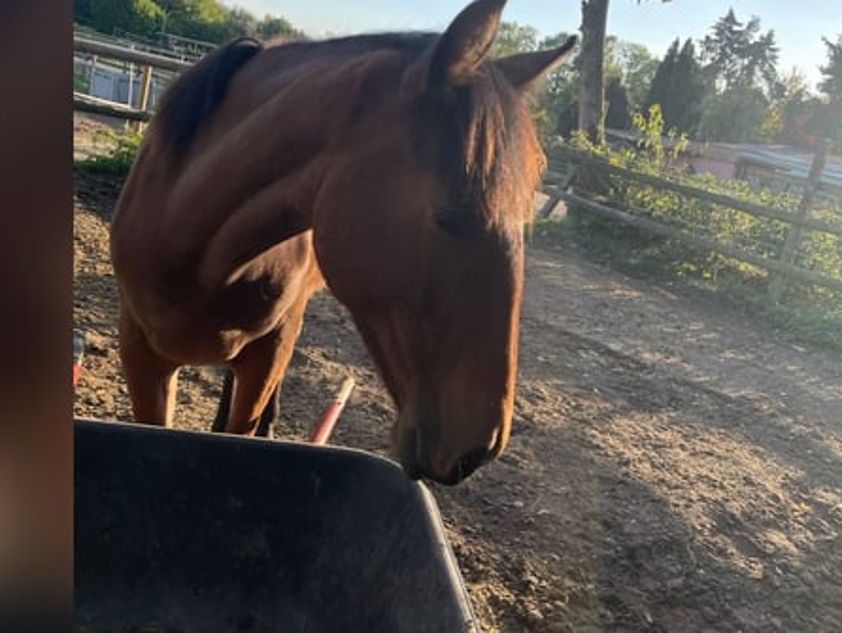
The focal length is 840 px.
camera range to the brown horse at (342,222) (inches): 47.5
